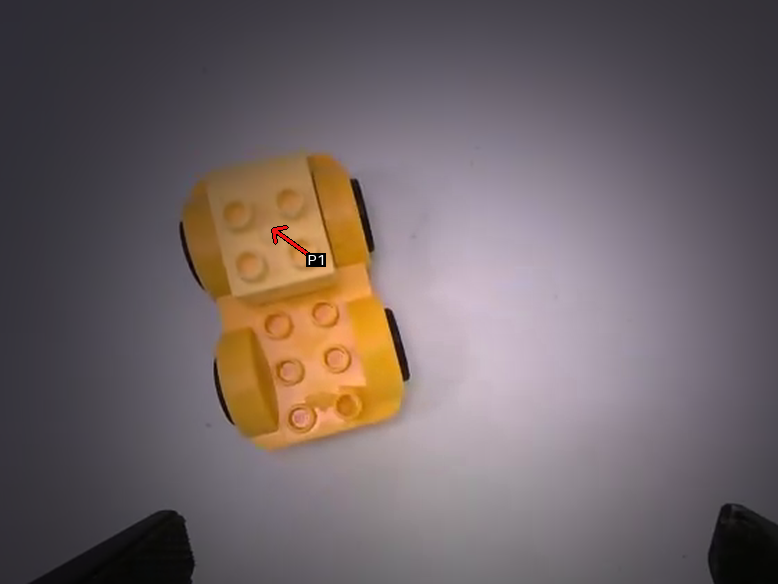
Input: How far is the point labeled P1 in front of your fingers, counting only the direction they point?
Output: around 3.7 inches
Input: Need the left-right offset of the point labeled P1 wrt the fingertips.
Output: left: 2.1 inches
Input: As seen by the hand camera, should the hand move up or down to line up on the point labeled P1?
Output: up
